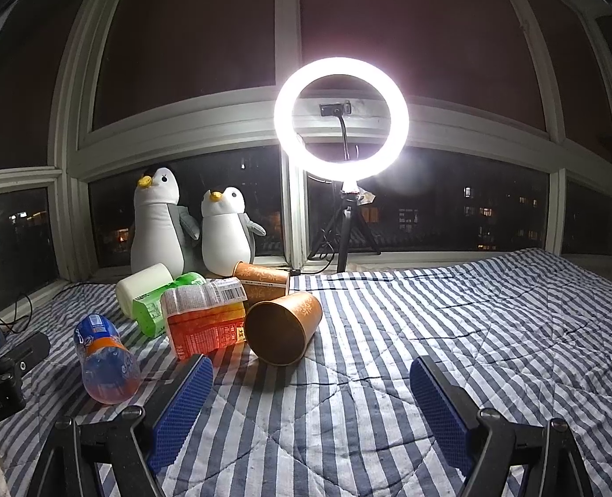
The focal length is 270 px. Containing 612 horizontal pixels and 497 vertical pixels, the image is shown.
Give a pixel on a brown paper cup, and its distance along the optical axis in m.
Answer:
[284, 327], 0.323 m

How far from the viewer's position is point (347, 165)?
56.6 centimetres

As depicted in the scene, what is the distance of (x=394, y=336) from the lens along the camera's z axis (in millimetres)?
337

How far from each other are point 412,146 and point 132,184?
2.701ft

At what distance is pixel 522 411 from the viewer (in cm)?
16.3

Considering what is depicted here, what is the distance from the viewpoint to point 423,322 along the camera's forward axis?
1.196 feet

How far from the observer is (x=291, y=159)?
0.642 meters

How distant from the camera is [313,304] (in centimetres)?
34.2

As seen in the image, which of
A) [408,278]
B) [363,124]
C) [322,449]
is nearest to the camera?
[322,449]

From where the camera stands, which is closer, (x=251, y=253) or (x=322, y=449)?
(x=322, y=449)

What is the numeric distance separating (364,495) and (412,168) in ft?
2.428

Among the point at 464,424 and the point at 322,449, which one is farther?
the point at 322,449

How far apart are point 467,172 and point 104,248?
118.5 centimetres

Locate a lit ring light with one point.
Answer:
(342, 113)

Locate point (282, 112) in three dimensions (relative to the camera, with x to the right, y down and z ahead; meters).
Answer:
(-0.049, -0.286, 0.522)

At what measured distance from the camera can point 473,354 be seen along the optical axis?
0.271m

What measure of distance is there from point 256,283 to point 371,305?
0.192 m

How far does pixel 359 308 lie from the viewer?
42.9 centimetres

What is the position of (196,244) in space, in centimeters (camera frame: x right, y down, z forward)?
(-27.7, -1.5, 66.1)

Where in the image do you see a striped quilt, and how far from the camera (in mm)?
(441, 328), 339 mm
